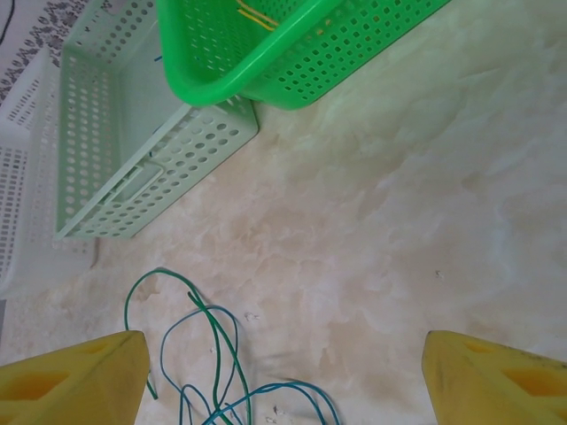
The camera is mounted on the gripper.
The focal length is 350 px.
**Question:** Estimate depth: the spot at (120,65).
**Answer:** About 55.2cm

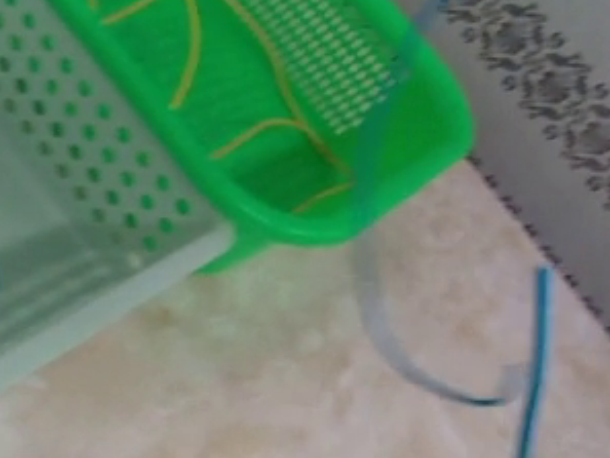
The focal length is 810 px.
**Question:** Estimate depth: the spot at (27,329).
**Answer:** About 36.0cm

